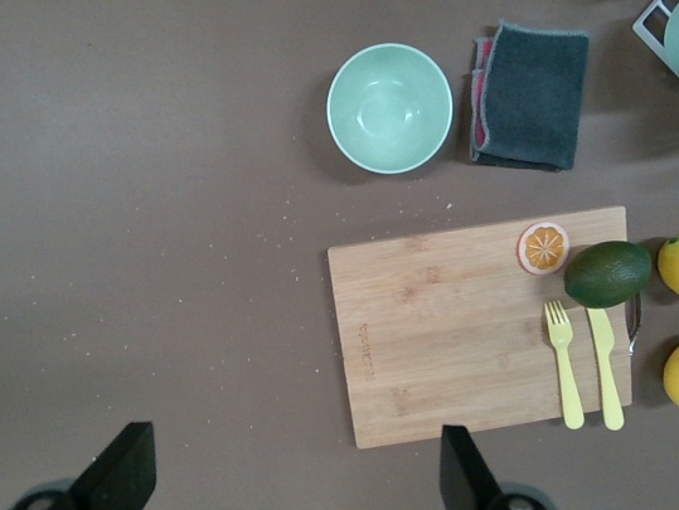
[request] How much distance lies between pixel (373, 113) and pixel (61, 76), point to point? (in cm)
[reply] 32.3cm
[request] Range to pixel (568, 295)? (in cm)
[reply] 51.6cm
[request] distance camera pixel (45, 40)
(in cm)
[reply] 48.9cm
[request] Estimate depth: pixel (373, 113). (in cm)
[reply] 50.3cm
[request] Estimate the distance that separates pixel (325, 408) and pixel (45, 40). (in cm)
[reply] 49.4cm
